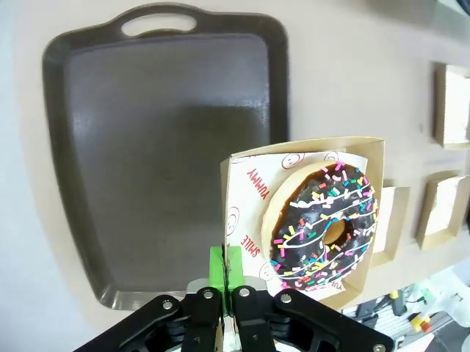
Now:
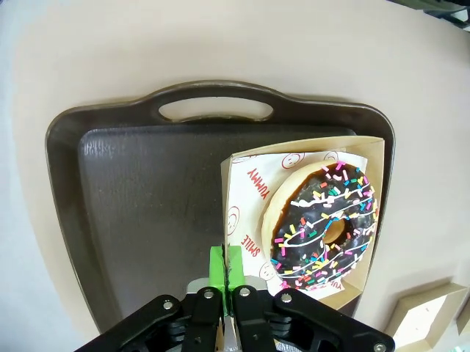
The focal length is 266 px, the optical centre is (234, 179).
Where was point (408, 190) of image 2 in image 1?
[317, 82]
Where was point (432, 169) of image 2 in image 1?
[337, 67]
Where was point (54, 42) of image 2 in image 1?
out of view
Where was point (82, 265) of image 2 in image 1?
[58, 159]
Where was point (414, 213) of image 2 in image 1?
[328, 103]
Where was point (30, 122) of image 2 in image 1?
[27, 55]
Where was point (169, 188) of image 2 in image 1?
[126, 86]
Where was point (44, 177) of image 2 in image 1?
[34, 95]
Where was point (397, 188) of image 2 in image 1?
[306, 80]
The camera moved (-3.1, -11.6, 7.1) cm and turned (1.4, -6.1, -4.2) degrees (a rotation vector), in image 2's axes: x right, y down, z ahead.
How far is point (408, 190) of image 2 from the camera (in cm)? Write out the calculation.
In image 1: (317, 82)
Lens distortion: too large to triangulate
Estimated depth ≈ 22.8 cm
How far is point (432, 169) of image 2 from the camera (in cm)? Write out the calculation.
In image 1: (337, 67)
Lens distortion: too large to triangulate
Estimated depth ≈ 22.2 cm
